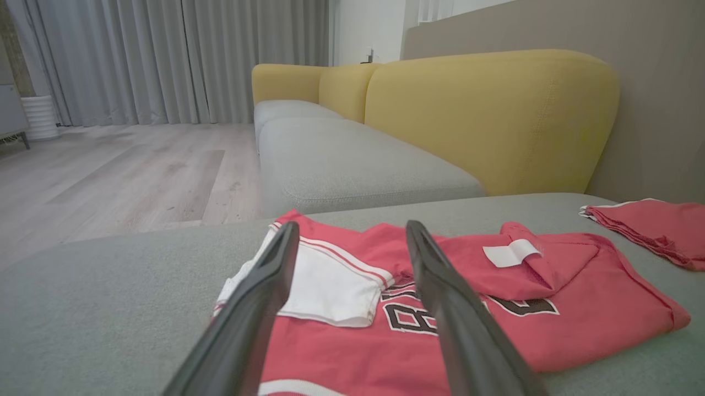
Pixel (570,17) sits 80.1cm from the camera.
The depth gap between pixel (598,251) and the farther pixel (135,179) is 116.7cm.
Of pixel (65,127) and pixel (150,301), the camera is farther from pixel (65,127).
Looking through the camera, pixel (121,229) is about 100.8cm away.
